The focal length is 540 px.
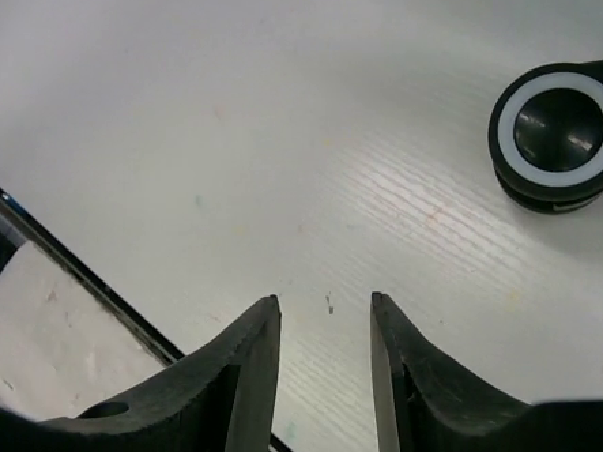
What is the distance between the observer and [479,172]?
260 millimetres

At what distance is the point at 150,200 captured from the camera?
342 mm

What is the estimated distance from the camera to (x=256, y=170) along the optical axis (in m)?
0.316

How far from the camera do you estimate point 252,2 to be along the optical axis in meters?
0.352

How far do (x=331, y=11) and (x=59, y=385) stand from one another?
0.278 m

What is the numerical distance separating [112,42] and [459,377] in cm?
38.2

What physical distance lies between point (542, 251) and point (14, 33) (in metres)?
0.432

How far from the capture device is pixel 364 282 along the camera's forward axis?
27.0cm

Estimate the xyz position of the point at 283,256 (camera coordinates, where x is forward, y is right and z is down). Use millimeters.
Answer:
(294, -9, 17)

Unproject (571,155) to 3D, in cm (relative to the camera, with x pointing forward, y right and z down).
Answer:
(20.4, 10.6, -2.8)

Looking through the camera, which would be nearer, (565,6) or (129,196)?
(565,6)

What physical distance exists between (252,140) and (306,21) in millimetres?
81

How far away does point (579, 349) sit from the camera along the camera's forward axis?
221mm

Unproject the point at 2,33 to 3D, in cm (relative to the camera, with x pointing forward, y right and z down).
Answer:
(45.6, -24.2, -15.6)

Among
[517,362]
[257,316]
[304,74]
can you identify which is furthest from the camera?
[304,74]

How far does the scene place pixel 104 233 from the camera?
0.351 m

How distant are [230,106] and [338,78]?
0.071m

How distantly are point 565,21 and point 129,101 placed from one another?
0.272 meters

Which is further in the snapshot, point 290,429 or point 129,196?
point 129,196

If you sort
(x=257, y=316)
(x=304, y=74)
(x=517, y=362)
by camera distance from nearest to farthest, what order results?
(x=257, y=316) → (x=517, y=362) → (x=304, y=74)

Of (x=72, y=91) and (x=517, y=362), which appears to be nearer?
(x=517, y=362)

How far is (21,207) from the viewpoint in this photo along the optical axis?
0.393 m

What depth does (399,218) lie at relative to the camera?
272mm
